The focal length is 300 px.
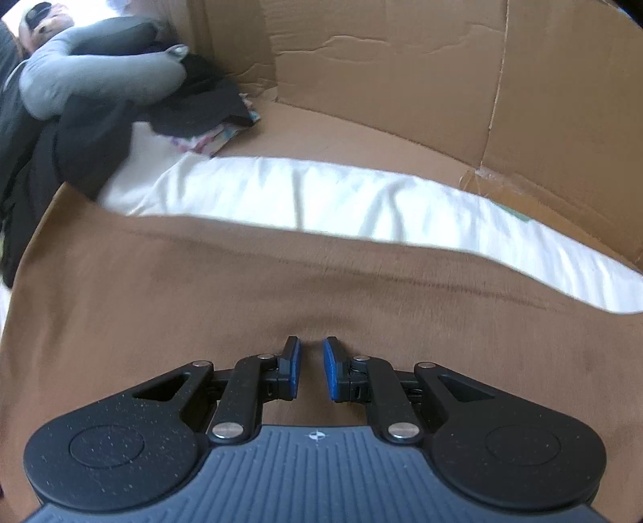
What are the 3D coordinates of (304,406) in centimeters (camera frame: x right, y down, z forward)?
(-0.7, 5.9, 12.0)

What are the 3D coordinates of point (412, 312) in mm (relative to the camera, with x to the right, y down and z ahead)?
(50, 22, 153)

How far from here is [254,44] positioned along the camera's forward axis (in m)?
0.330

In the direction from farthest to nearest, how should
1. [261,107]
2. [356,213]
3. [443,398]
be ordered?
[261,107]
[356,213]
[443,398]

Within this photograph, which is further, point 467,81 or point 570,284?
point 467,81

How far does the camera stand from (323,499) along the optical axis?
1.53 inches

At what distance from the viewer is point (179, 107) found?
1.000 ft

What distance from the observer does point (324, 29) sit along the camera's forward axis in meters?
0.260

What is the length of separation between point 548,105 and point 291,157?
0.864ft

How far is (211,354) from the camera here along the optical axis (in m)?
0.153

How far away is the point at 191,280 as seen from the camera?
17.8cm

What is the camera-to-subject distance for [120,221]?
216 millimetres

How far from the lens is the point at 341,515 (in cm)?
3.6

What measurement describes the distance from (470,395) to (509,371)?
81mm

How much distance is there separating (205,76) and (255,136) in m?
0.145

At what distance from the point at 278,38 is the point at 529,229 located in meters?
0.371

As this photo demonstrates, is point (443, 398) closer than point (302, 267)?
Yes
